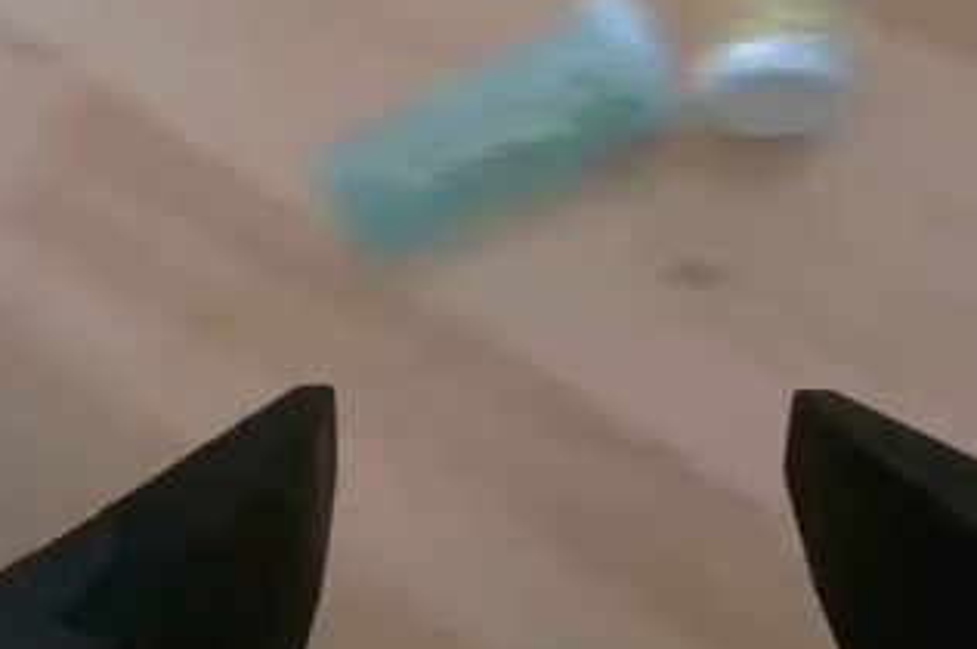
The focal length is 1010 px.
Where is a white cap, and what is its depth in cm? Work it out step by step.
Location: (768, 78)
Opposite edges: (769, 35), (769, 137)
Size in the image = 137 - 35 = 102 px
Actual size: about 1.8 cm
Depth = focal length * actual size / size in the image = 1010 * 1.8 / 102 = 17.8 cm
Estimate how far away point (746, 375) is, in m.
0.183
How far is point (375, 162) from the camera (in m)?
0.184
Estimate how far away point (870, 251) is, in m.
0.187
